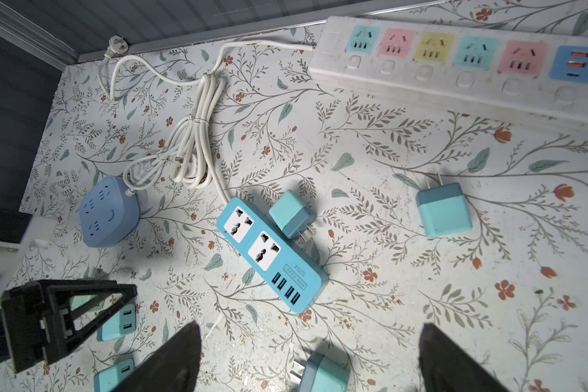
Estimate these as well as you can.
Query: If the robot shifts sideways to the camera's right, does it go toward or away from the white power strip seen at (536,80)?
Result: toward
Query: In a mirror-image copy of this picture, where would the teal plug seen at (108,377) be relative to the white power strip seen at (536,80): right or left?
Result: right
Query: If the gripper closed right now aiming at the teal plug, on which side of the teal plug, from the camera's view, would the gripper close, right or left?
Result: right
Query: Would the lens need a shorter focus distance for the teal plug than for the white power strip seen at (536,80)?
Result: no
